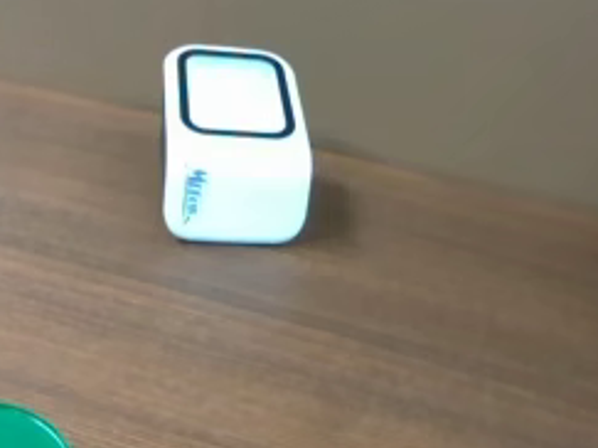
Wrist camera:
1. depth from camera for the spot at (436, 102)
Approximately 23.8 inches
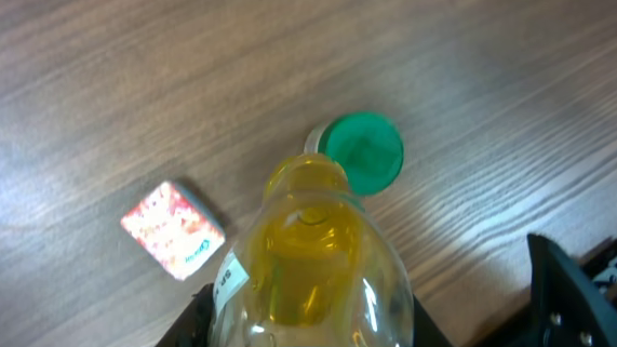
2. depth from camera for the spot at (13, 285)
Approximately 11.9 inches
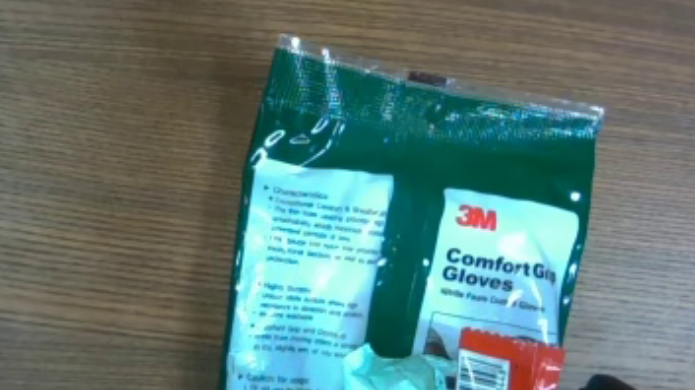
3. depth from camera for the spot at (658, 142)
Approximately 11.6 inches
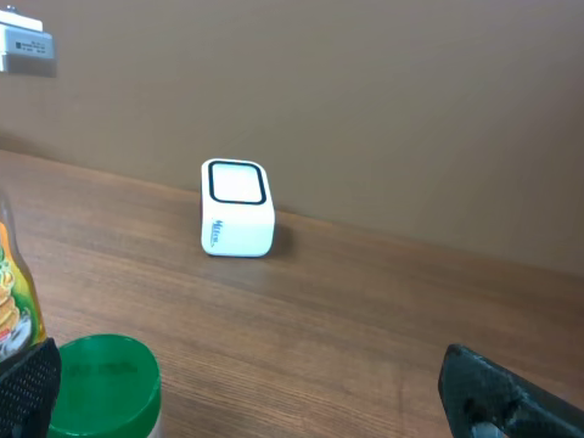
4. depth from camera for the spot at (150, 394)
Approximately 7.7 inches
